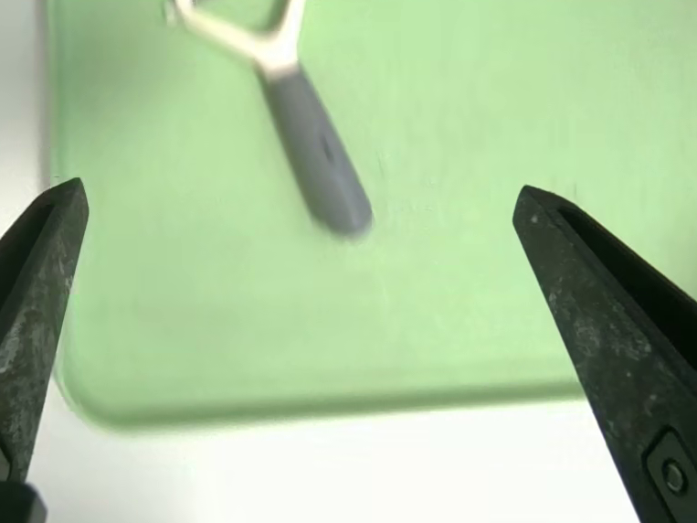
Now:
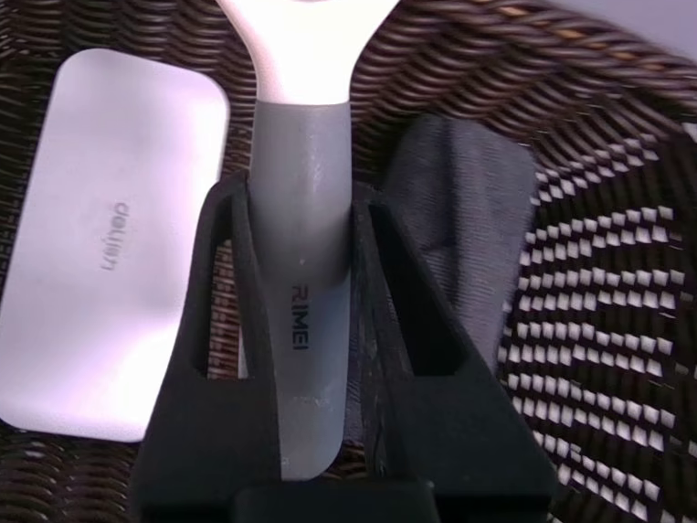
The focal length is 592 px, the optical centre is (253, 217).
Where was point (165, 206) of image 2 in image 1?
out of view
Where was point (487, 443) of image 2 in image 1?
on the gripper
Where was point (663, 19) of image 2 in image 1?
out of view
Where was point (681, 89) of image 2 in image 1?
out of view
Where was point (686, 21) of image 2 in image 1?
out of view
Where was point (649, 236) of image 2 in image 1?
out of view
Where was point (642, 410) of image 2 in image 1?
out of view
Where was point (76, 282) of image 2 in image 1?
out of view
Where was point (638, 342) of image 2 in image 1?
out of view
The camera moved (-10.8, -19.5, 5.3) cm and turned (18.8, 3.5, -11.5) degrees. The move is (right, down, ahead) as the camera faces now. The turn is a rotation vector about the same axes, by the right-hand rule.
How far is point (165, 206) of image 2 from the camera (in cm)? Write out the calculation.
Match in image 1: out of view, so can't triangulate
Estimated depth ≈ 21.2 cm
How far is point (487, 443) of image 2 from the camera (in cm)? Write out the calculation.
Match in image 1: it moves with the camera, so can't triangulate
Estimated depth ≈ 8.9 cm
